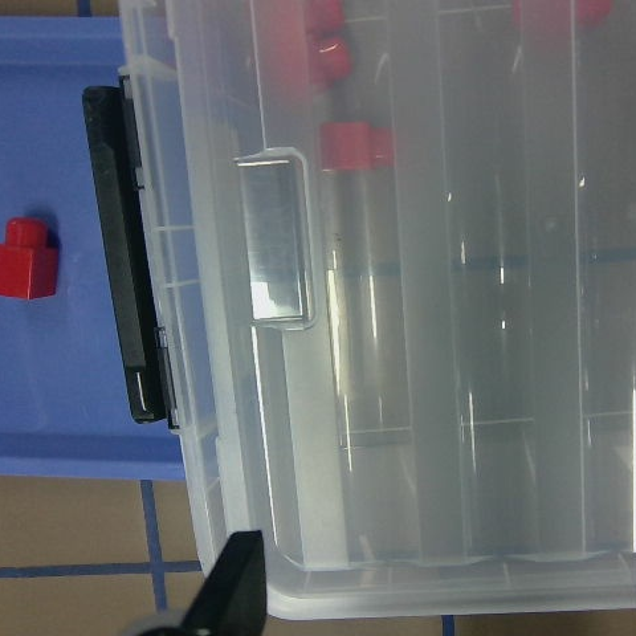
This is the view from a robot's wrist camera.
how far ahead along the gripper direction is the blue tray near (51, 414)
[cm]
About 32.2cm.

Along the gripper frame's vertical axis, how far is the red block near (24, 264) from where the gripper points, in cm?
In the gripper's own frame, the vertical correction needed to align with the red block near (24, 264) is 6.6cm up.

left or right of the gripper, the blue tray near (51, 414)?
Should be left.

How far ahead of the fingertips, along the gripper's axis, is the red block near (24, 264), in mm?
The red block near (24, 264): 290mm.

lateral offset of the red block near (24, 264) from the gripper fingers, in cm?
For the red block near (24, 264): 28.7cm to the left.

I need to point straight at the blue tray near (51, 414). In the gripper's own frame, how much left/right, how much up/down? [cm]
In the tool frame, pointing the fingers straight at the blue tray near (51, 414) calls for a shift of 29.4cm to the left and 5.4cm down.

